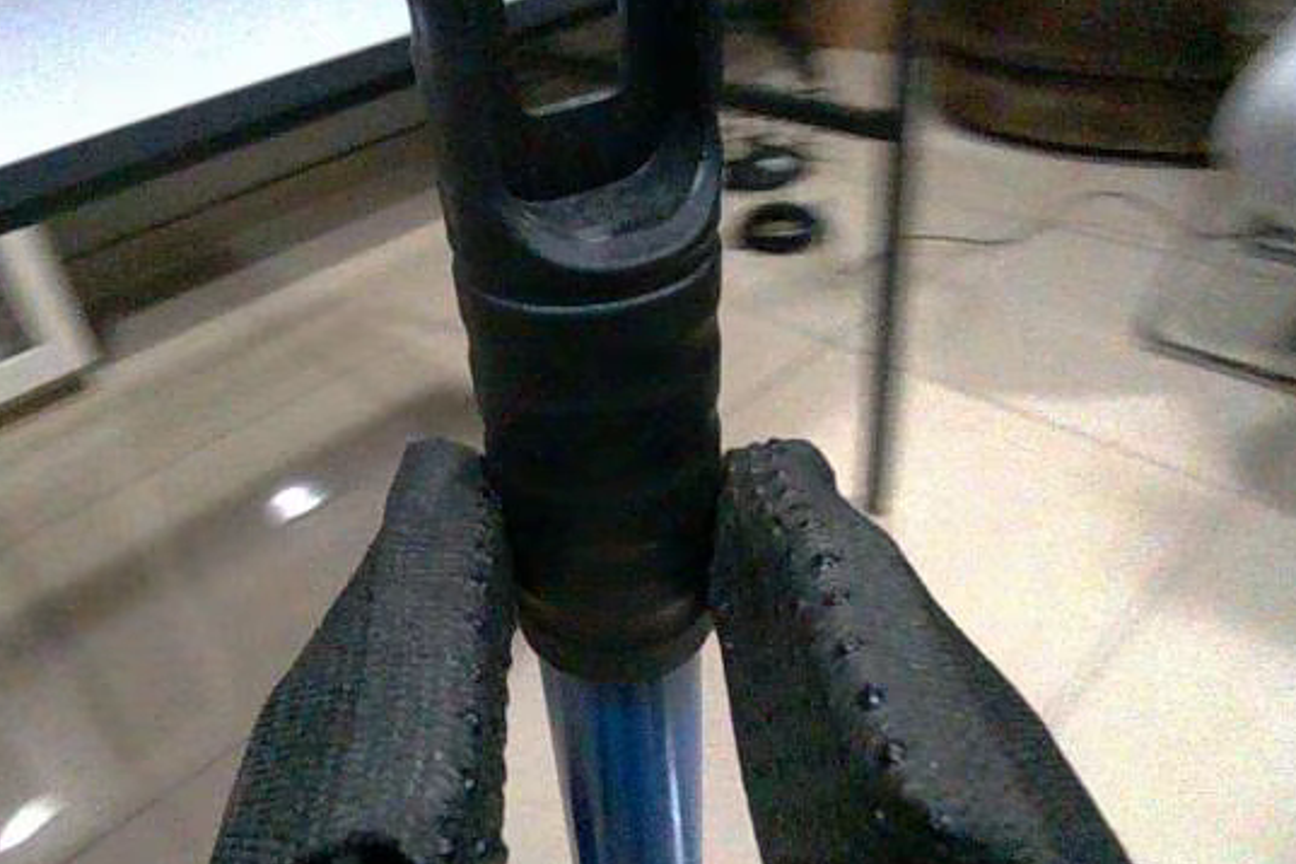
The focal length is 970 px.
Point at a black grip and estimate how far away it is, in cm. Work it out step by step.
Location: (578, 295)
Opposite edges: (452, 258), (720, 256)
Apparent span = √((720 − 452)² + (258 − 256)²) = 268 px
True span ≈ 2.2 cm
Depth = focal length × true span ÷ apparent span = 970 × 2.2 ÷ 268 = 8.0 cm
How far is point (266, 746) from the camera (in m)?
0.06
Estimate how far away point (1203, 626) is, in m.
0.93
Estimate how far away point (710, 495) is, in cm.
9.5
